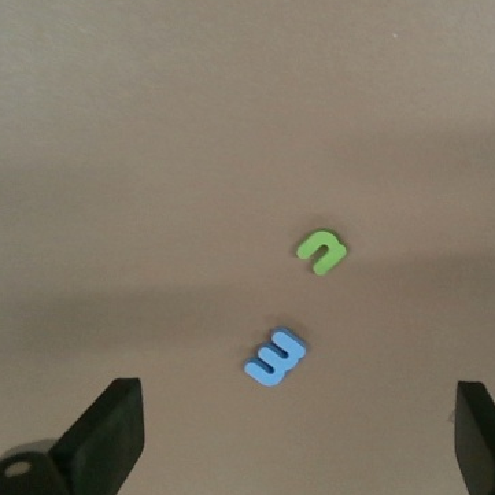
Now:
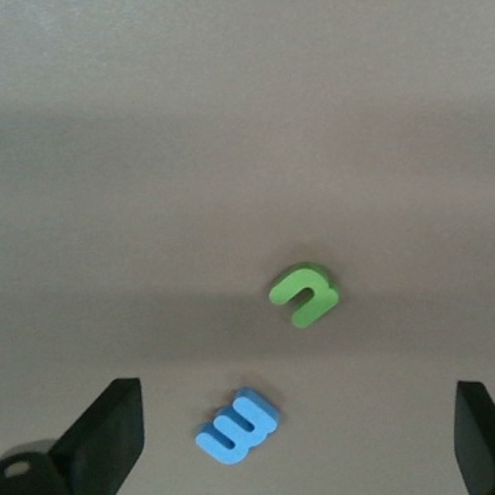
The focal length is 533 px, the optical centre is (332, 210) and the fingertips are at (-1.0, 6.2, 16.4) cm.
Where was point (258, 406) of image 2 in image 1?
[291, 338]
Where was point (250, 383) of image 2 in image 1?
[283, 322]
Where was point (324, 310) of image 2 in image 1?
[337, 260]
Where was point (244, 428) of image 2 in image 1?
[281, 356]
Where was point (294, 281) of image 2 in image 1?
[313, 241]
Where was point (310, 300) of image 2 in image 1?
[326, 254]
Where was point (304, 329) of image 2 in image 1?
[323, 276]
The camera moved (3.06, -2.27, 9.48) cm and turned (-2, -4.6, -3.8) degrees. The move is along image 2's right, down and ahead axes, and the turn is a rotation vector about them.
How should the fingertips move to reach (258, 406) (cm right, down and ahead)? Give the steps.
In image 1: (291, 338)
Lens distortion: small
Without the rotation = (291, 338) rotated by (2, 4.6, 3.8) degrees = (326, 317)
Disparity in y = 317 - 406 = -89 px
Pixels from centre = 317 - 210 = 107 px
Depth = (focal length * move down - pixels from centre * move ahead) / disparity = (533 * (-2.27) - 107 * 9.48) / (-89) = (-1209.91 - 1014.36) / (-89) = -2224.27 / (-89) = 25.0 cm
Right of the camera = (x - centre x) * depth / focal length = (258 - 332) * 25.0 / 533 = -3.5 cm
Down from the camera = (y - centre y) * depth / focal length = (406 - 210) * 25.0 / 533 = 9.2 cm
Offset = (right, down, depth) - fingertips = (-3.5, 9.2, 25.0) - (-1.0, 6.2, 16.4) = (-2.5, 3.0, 8.6) cm
Between the fingers? no
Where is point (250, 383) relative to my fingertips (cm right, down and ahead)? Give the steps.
In image 1: (283, 322)
Lens distortion: small
Without the rotation = (283, 322) rotated by (2, 4.6, 3.8) degrees = (319, 300)
Disparity in y = 300 - 383 = -83 px
Pixels from centre = 300 - 210 = 90 px
Depth = (focal length * move down - pixels from centre * move ahead) / disparity = (533 * (-2.27) - 90 * 9.48) / (-83) = (-1209.91 - 853.2) / (-83) = -2063.11 / (-83) = 24.9 cm
Right of the camera = (x - centre x) * depth / focal length = (250 - 332) * 24.9 / 533 = -3.8 cm
Down from the camera = (y - centre y) * depth / focal length = (383 - 210) * 24.9 / 533 = 8.1 cm
Offset = (right, down, depth) - fingertips = (-3.8, 8.1, 24.9) - (-1.0, 6.2, 16.4) = (-2.8, 1.9, 8.5) cm
Between the fingers? no
